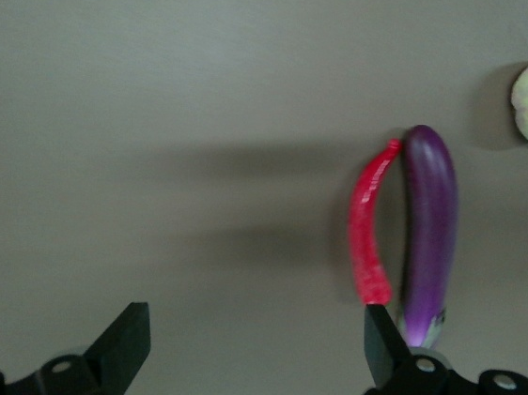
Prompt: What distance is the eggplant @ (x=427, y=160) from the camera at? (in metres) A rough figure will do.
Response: 0.31 metres

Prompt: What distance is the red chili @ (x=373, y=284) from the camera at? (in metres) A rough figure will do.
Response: 0.33 metres

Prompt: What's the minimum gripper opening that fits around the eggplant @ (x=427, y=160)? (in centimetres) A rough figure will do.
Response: 4 centimetres

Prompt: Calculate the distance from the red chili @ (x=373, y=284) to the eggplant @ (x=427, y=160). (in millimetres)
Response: 122 millimetres

